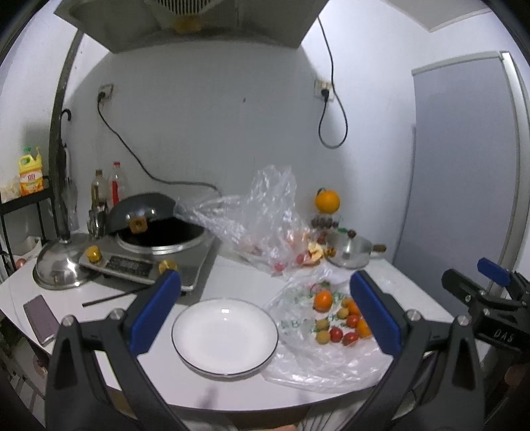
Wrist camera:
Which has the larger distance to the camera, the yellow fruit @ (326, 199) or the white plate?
The yellow fruit, I'd say.

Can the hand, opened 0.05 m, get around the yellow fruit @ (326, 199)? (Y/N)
N

